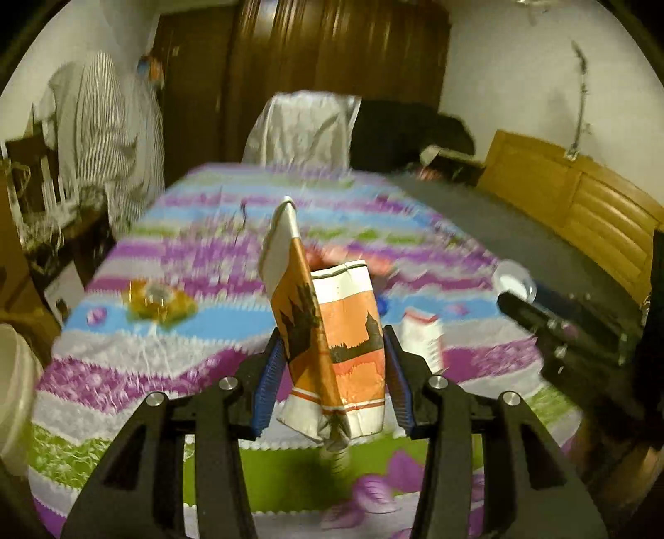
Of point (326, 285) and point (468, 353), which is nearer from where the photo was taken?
point (326, 285)

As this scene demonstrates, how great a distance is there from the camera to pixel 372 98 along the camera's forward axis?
1.793m

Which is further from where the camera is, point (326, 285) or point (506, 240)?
point (506, 240)

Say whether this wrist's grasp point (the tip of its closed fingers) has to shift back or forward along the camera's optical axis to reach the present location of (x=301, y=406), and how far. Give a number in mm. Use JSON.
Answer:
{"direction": "back", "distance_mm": 35}

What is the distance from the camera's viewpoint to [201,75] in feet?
5.244

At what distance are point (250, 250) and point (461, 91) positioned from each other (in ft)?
7.888

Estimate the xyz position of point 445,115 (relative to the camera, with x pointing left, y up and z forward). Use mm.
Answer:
(-944, 1357, 1706)

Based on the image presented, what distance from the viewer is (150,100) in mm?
1259

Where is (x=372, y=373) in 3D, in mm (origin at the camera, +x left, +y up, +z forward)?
(-15, -40, 98)

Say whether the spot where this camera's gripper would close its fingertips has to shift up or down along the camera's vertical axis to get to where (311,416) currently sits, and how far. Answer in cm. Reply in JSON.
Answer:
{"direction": "down", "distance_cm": 2.3}

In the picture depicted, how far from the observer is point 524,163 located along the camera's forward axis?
121.5cm

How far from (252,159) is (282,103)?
46.5 centimetres

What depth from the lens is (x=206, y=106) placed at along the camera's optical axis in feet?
5.932

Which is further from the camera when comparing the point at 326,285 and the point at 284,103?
the point at 284,103

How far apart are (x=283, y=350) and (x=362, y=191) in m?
0.923

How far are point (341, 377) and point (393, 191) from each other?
106.9cm

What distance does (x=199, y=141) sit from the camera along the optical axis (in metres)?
1.972

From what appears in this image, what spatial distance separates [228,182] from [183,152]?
1.793m

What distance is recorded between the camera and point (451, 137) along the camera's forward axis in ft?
5.386

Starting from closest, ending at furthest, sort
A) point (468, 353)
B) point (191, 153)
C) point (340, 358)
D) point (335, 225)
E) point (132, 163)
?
1. point (340, 358)
2. point (468, 353)
3. point (335, 225)
4. point (132, 163)
5. point (191, 153)

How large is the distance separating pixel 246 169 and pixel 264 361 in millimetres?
1127

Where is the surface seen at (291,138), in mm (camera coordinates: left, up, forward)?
(263, 840, 1390)

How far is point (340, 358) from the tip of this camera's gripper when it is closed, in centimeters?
3.1

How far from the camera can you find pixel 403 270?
1.587 feet

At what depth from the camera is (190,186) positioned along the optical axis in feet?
2.495

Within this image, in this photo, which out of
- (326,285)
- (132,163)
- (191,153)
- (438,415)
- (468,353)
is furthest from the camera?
(191,153)

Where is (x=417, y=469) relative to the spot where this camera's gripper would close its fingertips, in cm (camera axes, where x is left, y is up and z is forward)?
(-7.5, -14.1, 4.1)
